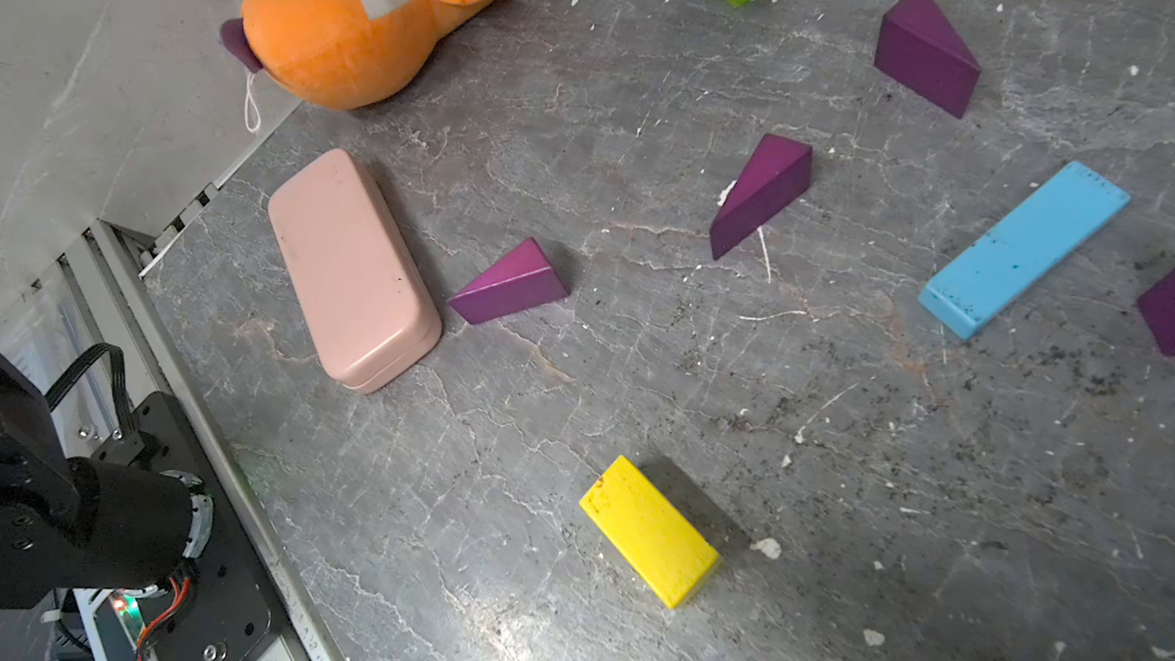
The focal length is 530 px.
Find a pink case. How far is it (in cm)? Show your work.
Position in the image: (366, 301)
Endpoints: (298, 296), (405, 245)
Apparent size = √((405 − 298)² + (296 − 245)²) = 119 px
True size ≈ 7.3 cm
Distance = focal length × true size ÷ apparent size = 530 × 7.3 ÷ 119 = 32.5 cm
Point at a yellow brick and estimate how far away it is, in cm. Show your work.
Position in the image: (634, 515)
Endpoints: (597, 480), (698, 585)
Apparent size = √((698 − 597)² + (585 − 480)²) = 146 px
True size ≈ 6.0 cm
Distance = focal length × true size ÷ apparent size = 530 × 6.0 ÷ 146 = 21.8 cm
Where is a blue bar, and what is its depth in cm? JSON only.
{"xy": [1076, 202], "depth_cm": 23.7}
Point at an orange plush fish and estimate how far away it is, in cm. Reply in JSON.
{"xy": [354, 1], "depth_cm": 33.1}
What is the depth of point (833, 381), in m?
0.256
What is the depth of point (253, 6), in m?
0.336
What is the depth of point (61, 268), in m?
0.457
